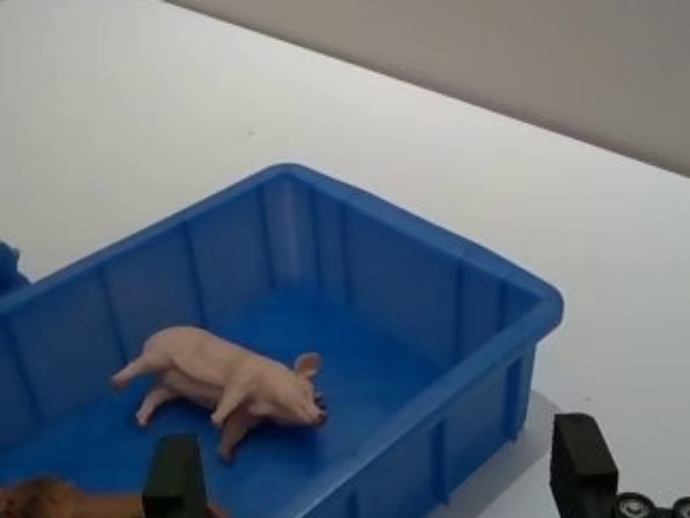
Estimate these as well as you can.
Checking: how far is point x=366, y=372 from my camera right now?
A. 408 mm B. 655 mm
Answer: A
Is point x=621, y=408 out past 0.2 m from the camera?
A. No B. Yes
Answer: B
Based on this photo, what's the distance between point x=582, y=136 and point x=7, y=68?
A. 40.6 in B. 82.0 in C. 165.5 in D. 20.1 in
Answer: D
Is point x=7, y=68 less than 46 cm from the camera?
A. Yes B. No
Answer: B
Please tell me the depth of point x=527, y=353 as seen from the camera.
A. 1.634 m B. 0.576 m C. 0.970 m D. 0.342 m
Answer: D
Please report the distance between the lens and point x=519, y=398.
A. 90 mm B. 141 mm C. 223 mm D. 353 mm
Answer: D
